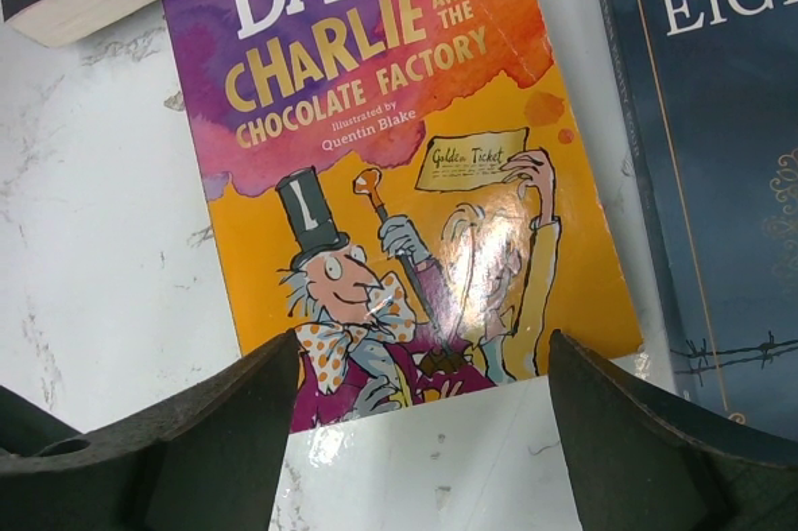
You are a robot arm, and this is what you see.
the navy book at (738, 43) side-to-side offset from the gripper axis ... 9.1 centimeters to the right.
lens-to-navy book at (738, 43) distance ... 15.0 centimeters.
